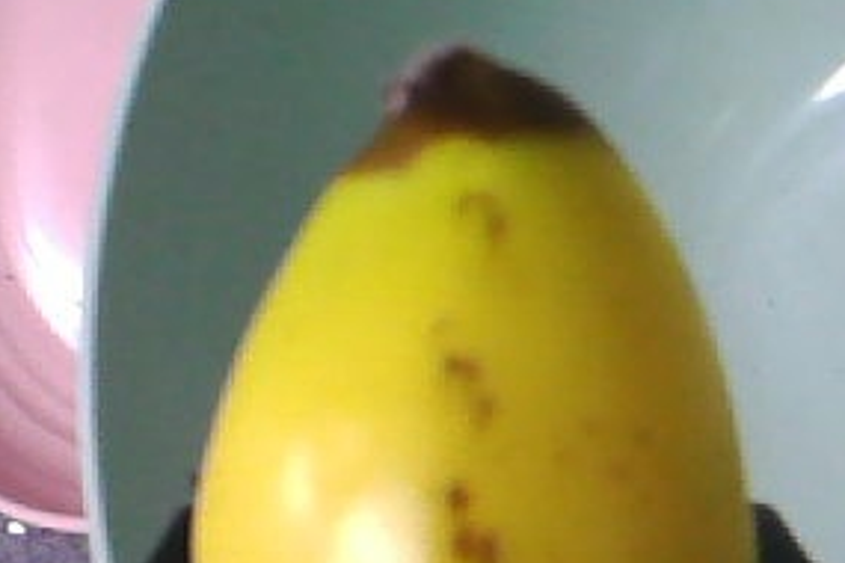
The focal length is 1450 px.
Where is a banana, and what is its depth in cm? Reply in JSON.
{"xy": [475, 540], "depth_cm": 7.9}
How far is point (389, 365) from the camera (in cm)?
8.3
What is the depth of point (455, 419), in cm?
8.1
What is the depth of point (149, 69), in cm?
20.8
